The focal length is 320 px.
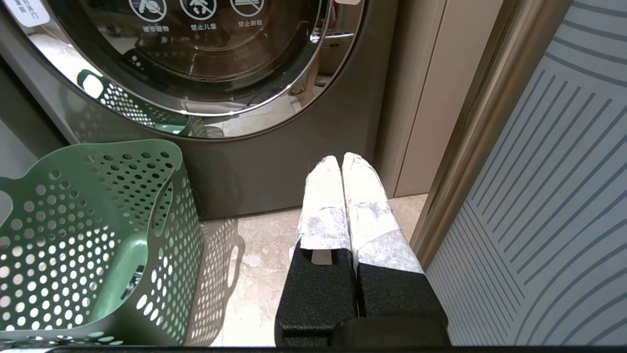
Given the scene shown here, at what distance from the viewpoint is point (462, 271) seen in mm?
427

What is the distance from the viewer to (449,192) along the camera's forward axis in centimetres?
39.0

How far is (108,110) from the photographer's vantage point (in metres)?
0.578

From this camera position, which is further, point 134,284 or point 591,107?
point 134,284

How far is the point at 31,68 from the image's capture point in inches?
20.46

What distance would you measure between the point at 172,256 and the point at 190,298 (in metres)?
0.167

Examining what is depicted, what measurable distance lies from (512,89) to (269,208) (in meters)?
0.675

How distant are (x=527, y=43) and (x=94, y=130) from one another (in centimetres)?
70.9

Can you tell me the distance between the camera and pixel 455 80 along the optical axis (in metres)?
0.644

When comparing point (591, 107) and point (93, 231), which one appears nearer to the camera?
point (591, 107)

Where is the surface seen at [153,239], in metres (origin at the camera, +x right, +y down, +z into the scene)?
(-0.251, 0.097, 0.490)

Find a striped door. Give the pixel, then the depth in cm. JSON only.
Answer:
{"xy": [554, 196], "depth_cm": 26.5}

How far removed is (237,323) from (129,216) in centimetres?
38.0

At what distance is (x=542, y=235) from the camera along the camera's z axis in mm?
284

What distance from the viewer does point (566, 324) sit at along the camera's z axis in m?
0.271

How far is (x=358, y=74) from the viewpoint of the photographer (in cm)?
62.6

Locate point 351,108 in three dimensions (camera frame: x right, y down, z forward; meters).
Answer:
(0.080, -0.148, 0.685)

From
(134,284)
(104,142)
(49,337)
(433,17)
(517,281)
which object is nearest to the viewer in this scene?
(517,281)
